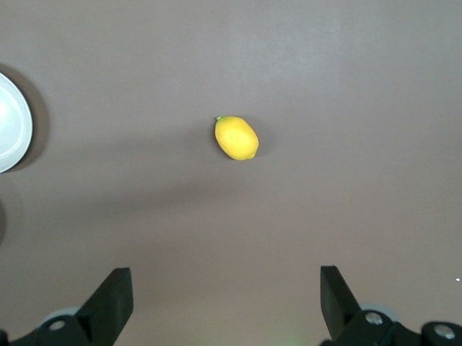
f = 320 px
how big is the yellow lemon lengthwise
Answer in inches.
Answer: 3.8 inches.
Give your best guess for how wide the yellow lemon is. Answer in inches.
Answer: 2.5 inches.
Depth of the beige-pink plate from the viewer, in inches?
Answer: 22.7 inches.
